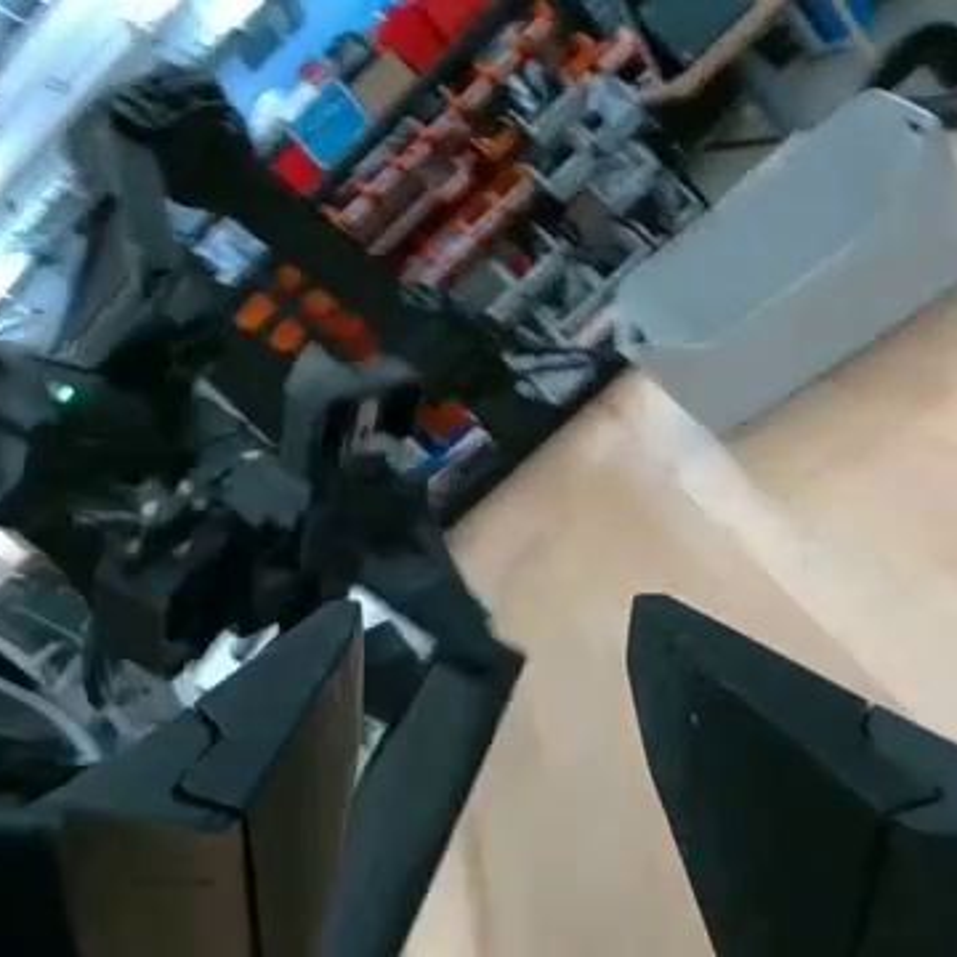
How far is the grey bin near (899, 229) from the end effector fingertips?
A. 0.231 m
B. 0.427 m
B
